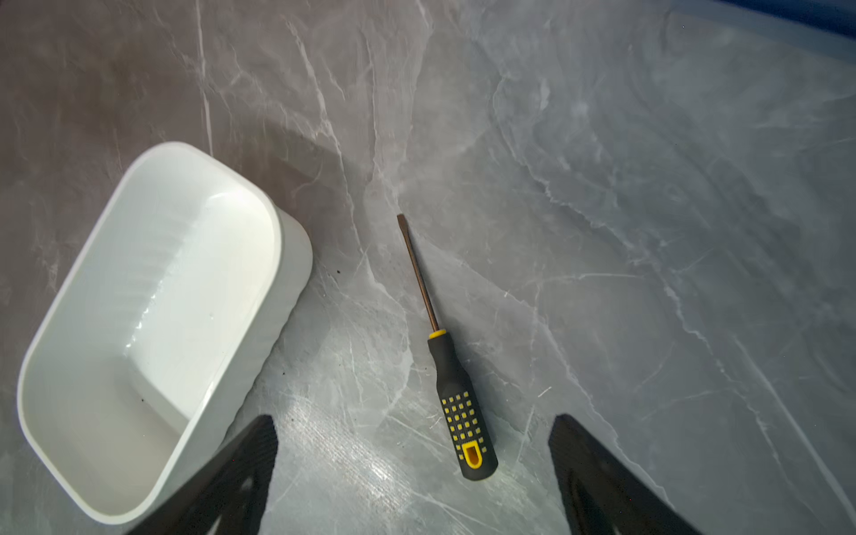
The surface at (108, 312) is 1.1 inches above the table.
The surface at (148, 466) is 1.0 inches above the table.
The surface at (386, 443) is 0.0 inches above the table.
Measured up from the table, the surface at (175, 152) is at 2.4 inches.
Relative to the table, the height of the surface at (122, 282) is 1.2 inches.
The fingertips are 5.7 inches off the table.
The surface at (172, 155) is 2.3 inches above the table.
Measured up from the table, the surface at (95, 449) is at 1.5 inches.
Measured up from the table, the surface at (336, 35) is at 0.0 inches.
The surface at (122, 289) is 1.1 inches above the table.
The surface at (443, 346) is 0.6 inches above the table.
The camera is 9.6 inches above the table.
